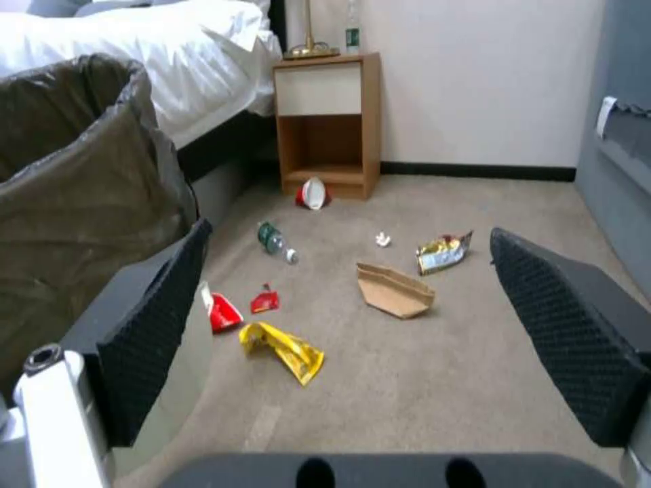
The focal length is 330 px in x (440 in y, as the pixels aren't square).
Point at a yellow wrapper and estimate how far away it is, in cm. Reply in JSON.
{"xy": [281, 349], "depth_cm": 67.4}
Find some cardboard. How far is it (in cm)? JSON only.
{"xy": [394, 291], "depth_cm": 81.3}
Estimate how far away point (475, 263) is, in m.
0.931
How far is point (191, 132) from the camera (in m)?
0.970
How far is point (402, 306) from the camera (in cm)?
78.4
